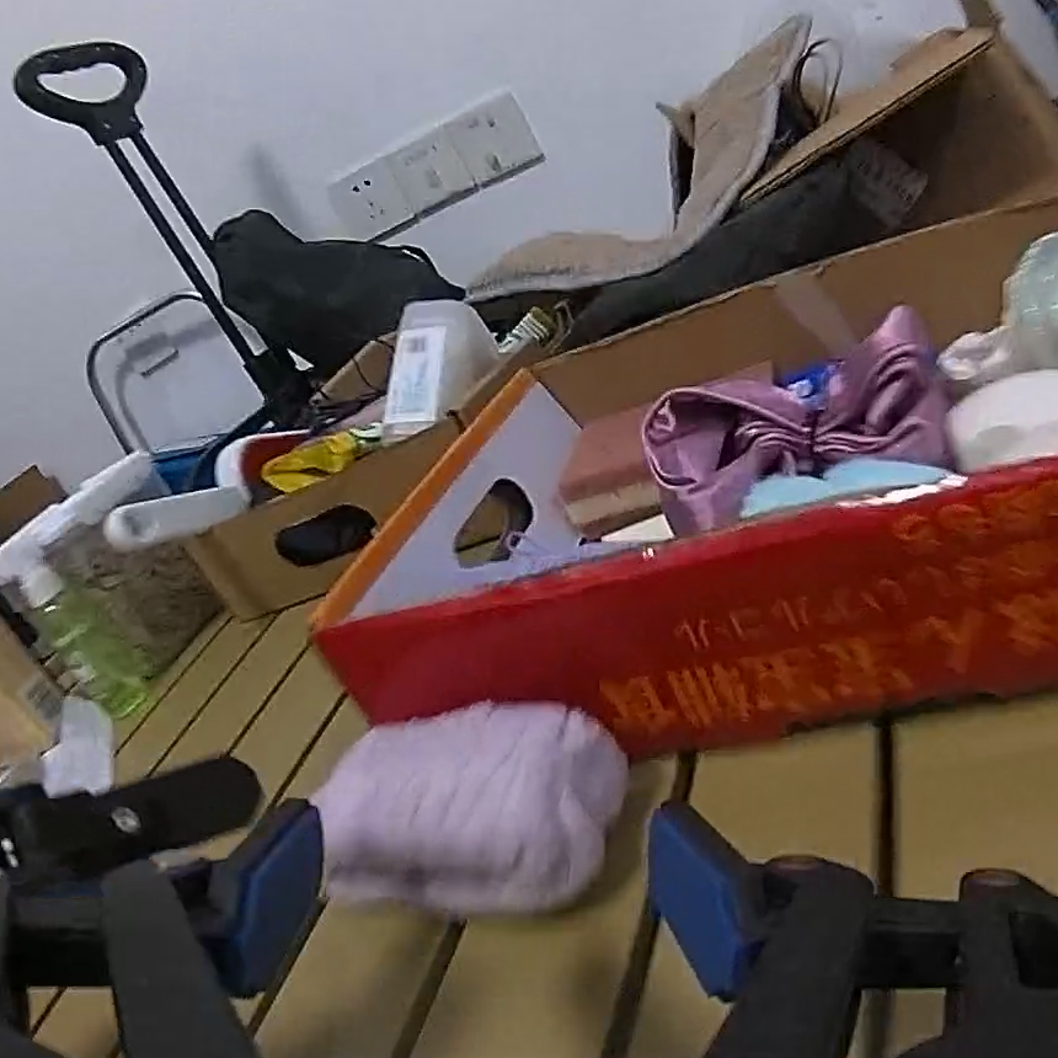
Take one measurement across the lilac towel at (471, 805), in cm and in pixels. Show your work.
Real size ~ 5.9 cm
Opposite edges: (465, 707), (478, 919)
Size in pixels = sqrt((478 - 465)**2 + (919 - 707)**2) = 212 px
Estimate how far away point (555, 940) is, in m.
0.226
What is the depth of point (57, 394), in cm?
130.9
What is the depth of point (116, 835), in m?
0.176
